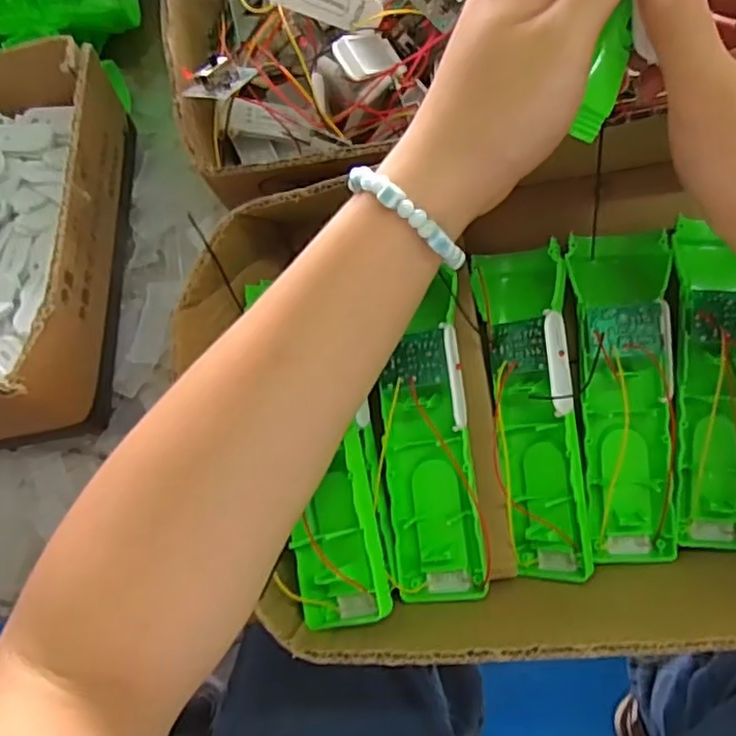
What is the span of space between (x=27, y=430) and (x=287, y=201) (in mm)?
160

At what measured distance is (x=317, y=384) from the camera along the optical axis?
24.3cm

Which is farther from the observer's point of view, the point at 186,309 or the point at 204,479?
the point at 186,309

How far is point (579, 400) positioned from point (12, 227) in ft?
1.086

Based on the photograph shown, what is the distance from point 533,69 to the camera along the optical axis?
206 millimetres

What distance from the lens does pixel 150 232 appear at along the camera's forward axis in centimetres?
40.2

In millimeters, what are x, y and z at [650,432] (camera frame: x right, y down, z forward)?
(142, 32, 316)

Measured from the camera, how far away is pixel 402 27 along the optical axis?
1.052 ft

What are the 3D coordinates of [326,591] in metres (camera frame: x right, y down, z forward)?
(-0.017, 0.098, 0.306)

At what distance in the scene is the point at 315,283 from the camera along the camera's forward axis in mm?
240

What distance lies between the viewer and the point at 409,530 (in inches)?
12.82

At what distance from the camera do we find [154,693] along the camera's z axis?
258 mm

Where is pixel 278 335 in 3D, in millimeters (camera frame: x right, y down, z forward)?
(-32, -13, 243)

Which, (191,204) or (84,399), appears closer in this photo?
(84,399)

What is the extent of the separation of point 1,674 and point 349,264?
0.185 metres

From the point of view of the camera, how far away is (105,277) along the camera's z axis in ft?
1.192

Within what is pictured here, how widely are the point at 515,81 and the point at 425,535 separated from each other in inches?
8.41

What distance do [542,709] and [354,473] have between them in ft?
2.784

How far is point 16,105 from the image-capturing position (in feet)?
1.368

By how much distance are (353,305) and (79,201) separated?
180mm

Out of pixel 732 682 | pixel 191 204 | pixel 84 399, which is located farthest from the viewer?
pixel 732 682

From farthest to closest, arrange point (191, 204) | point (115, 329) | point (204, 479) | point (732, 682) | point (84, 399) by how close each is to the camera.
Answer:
1. point (732, 682)
2. point (191, 204)
3. point (115, 329)
4. point (84, 399)
5. point (204, 479)

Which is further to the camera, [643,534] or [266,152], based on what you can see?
[266,152]
